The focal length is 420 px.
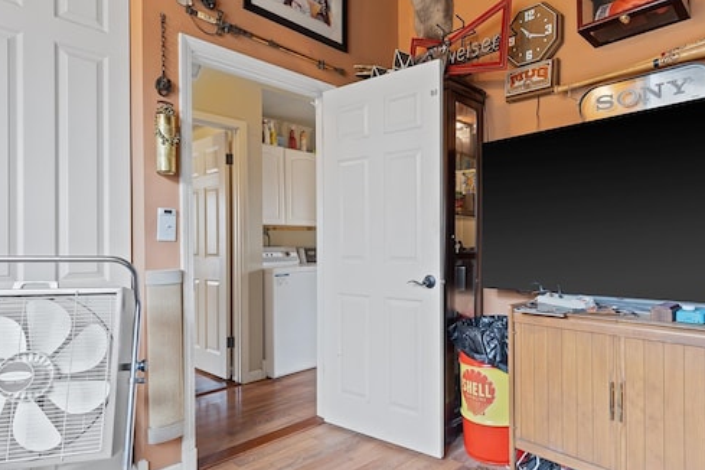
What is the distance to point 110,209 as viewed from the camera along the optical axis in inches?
82.8

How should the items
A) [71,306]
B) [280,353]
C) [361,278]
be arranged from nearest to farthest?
[71,306], [361,278], [280,353]

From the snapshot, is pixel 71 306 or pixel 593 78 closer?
pixel 71 306

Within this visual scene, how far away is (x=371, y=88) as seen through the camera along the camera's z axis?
254 cm

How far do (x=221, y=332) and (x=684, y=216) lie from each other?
3429mm

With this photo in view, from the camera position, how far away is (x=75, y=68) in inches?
79.8

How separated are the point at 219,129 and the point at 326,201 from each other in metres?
1.41

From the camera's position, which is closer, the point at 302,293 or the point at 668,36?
the point at 668,36

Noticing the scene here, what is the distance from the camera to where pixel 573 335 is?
1.73 m

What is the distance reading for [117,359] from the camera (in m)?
1.54

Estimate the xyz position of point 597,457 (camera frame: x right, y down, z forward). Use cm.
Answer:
(103, 93, 164)

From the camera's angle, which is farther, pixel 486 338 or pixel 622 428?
pixel 486 338

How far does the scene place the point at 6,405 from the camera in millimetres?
1426

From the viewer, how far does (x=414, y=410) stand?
2.31 metres

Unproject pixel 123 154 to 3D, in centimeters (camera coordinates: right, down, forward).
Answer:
(-109, -38, 214)

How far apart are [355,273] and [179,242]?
0.99 meters

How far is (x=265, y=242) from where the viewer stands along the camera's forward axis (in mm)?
4376

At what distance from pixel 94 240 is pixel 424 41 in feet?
7.36

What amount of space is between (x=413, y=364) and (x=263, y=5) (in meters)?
2.24

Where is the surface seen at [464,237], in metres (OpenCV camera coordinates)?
(0.69, 0.01, 2.49)

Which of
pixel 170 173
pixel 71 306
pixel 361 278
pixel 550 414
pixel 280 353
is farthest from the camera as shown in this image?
pixel 280 353

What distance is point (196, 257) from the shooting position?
159 inches

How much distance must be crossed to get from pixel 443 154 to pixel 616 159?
831 millimetres
